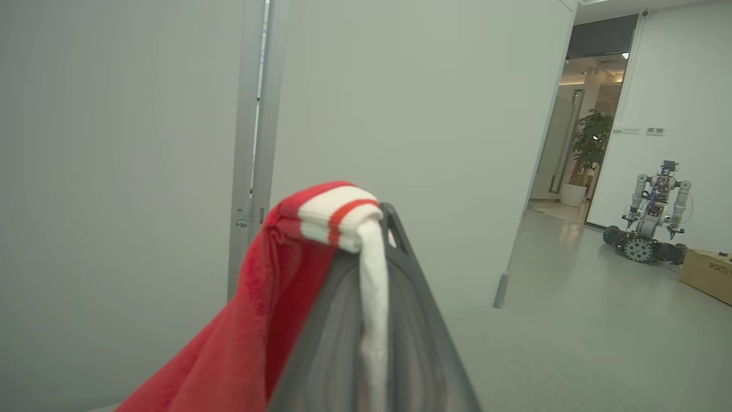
how far away is the surface at 56,123 from the camera in this shot
Give it in centimetres.
Answer:
36
In this picture, how far from the camera is the surface at 191,42? Give it in centimetres.
Answer:
40
How far from the surface at 191,42 is the surface at 163,63? Give it in centimetres.
Answer:
5
How far do you reckon the surface at 194,65 is from the surface at 63,395? Give it in centimetres.
Answer:
61
Length of the straight line joining the surface at 203,37 and the surface at 56,123? Give it in centimetres.
Answer:
23
What is the distance between the camera and the surface at 162,58? Give it in centimetres.
Answer:
39
